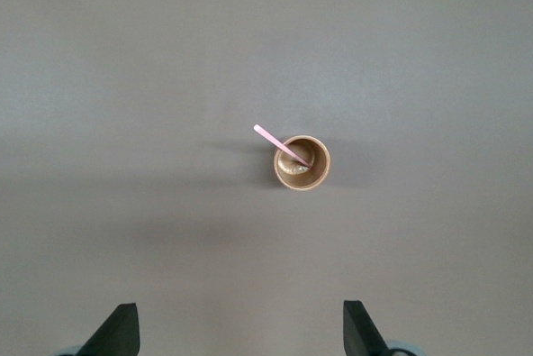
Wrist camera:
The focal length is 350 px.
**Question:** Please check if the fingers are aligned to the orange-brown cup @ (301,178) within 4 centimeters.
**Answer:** nope

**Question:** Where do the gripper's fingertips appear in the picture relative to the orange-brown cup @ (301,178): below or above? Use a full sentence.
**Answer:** The gripper's fingertips appear below the orange-brown cup @ (301,178) in the picture.

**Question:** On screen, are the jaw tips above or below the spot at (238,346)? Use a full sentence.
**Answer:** In the image, the jaw tips are above the spot at (238,346).

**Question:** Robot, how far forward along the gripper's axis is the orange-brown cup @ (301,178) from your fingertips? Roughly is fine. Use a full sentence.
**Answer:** Along the gripper's pointing direction, the orange-brown cup @ (301,178) lies ahead of the fingertips by 0.43 meters.

